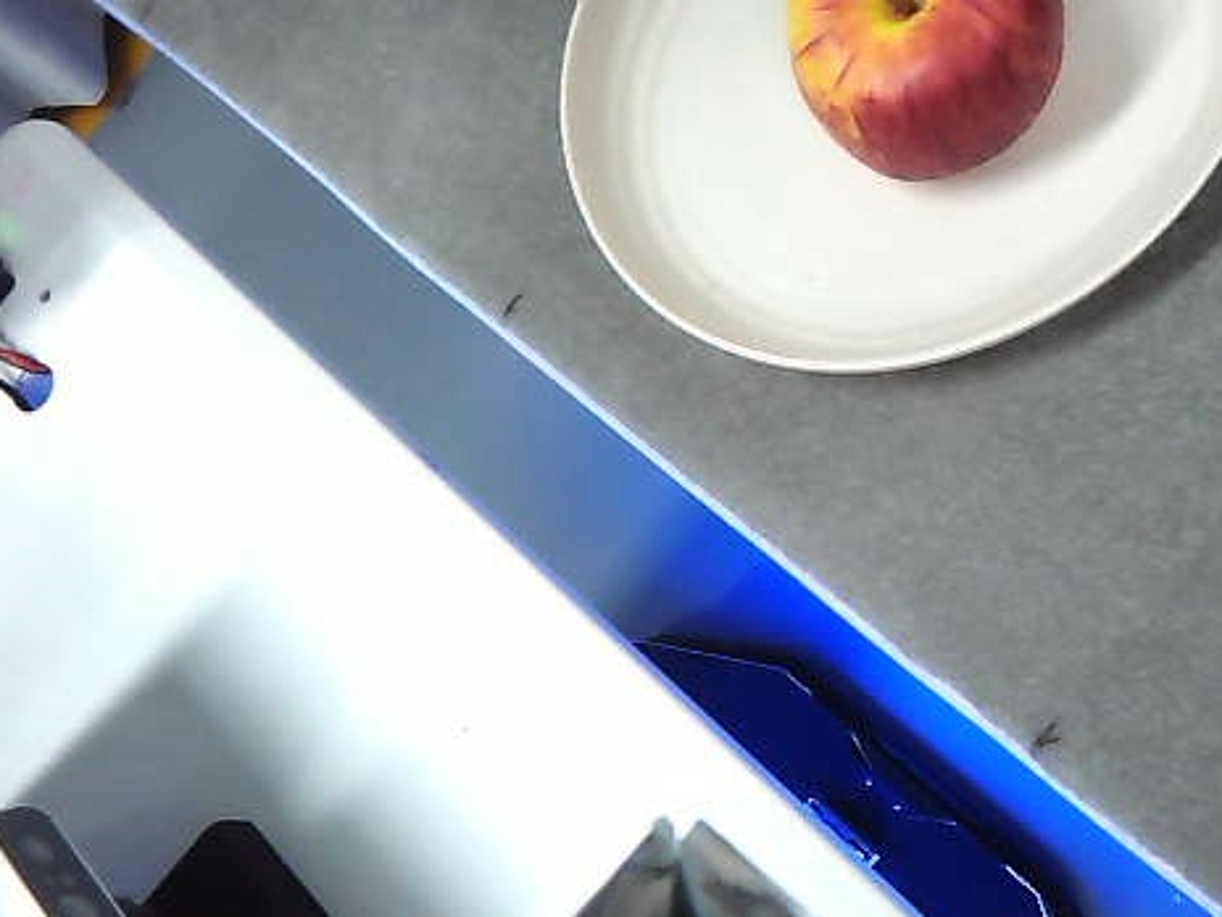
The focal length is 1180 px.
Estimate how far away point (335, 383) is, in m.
0.408
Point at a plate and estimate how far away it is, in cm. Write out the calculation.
Location: (775, 249)
Edge pixels: (572, 187), (1199, 187)
Span in pixels = 1199 - 572 = 627 px
Actual span ≈ 18.0 cm
Depth = focal length × actual span / span in pixels = 1180 × 18.0 / 627 = 33.9 cm
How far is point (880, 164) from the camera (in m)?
0.335
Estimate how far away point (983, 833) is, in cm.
104.2
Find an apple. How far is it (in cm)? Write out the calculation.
Location: (920, 85)
Edge pixels: (801, 89), (1049, 89)
Span in pixels = 1049 - 801 = 248 px
Actual span ≈ 6.5 cm
Depth = focal length × actual span / span in pixels = 1180 × 6.5 / 248 = 30.9 cm
